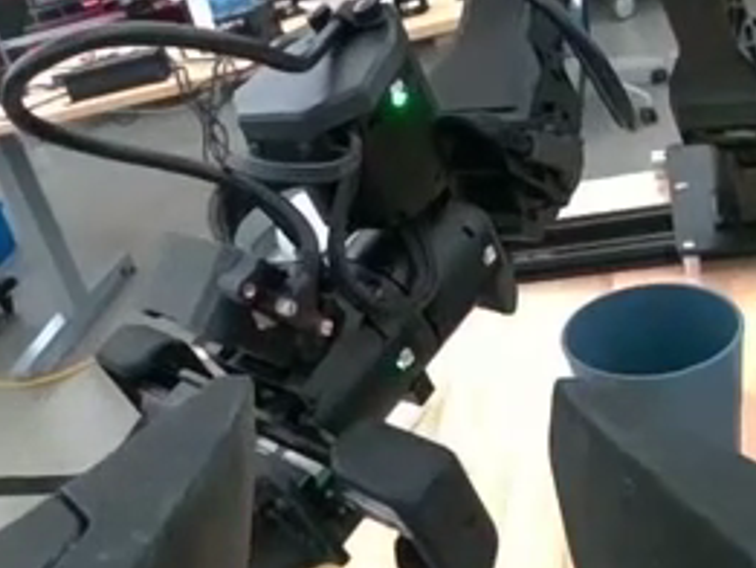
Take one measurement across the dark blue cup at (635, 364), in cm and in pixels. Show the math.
Physical size ≈ 8.2 cm
Edge pixels: (571, 363), (739, 368)
Size in the image = √((739 − 571)² + (368 − 363)²) = 168 px
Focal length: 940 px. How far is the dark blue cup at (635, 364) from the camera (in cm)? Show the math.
Distance = focal length × physical size / size in the image = 940 × 8.2 / 168 = 45.9 cm
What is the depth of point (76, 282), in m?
3.051
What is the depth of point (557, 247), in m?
0.780
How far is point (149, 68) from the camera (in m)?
2.267
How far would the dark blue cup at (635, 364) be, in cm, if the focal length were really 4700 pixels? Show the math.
Distance = focal length × physical size / size in the image = 4700 × 8.2 / 168 = 229.4 cm
